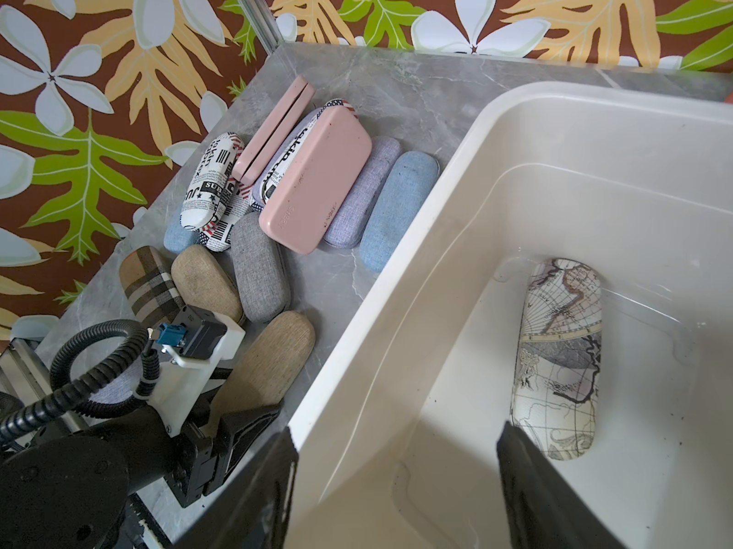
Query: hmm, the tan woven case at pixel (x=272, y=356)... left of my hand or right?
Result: left
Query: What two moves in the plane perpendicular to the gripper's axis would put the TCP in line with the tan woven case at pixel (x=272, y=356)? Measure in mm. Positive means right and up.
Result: -128, -139
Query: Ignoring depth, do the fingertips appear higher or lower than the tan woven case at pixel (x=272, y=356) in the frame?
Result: lower
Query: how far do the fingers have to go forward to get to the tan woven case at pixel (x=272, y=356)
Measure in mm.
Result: 202
